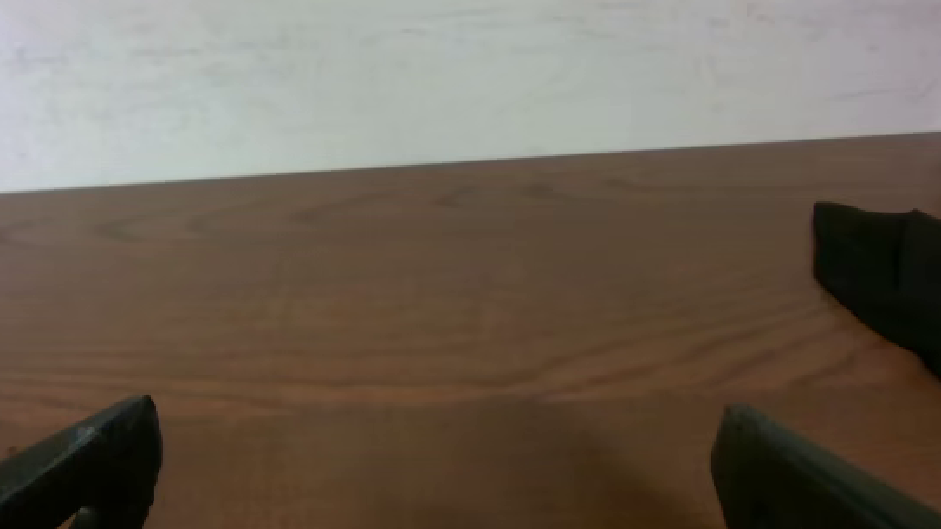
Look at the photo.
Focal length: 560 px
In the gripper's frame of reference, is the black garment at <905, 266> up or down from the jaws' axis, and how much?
It's 10.3 cm down in the gripper's frame.
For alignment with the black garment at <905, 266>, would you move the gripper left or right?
Pretty sure it's right.
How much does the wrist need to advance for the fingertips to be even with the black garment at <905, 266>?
Something like 27.1 cm.
